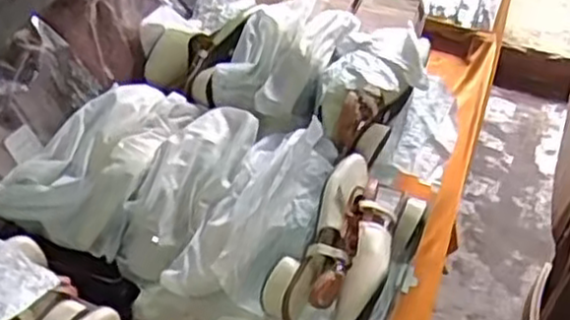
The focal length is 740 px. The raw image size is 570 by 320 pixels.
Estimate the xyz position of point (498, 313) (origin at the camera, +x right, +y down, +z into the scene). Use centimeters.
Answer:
(52.8, 37.9, 181.6)

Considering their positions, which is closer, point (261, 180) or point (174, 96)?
point (261, 180)

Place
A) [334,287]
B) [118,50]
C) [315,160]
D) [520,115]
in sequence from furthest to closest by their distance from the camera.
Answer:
[520,115], [118,50], [315,160], [334,287]

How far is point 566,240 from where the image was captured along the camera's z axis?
1265 millimetres

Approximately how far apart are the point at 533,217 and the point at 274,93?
131.1cm

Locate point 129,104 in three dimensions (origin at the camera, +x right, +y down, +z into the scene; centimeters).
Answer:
(-19.7, -7.0, 94.5)

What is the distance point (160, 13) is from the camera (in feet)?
3.438

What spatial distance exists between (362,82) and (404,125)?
0.095 m

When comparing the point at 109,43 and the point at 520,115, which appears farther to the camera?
the point at 520,115

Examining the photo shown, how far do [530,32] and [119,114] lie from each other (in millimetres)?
2057

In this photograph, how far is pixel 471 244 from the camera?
1960 millimetres

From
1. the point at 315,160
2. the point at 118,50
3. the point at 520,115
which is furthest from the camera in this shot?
the point at 520,115

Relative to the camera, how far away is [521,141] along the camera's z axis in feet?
7.746

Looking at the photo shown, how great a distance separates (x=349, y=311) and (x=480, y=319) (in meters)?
1.130

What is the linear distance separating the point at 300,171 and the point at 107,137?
23.5 centimetres

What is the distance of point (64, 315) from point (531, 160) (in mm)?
1804

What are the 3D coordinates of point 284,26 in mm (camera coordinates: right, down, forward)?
(-1, -204, 1114)

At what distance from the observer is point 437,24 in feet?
4.755

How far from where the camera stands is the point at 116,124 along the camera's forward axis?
91.1cm

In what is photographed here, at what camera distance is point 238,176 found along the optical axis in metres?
0.907

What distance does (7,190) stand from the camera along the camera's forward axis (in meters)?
0.828

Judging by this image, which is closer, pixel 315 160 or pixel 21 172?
pixel 21 172

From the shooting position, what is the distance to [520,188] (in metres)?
2.175
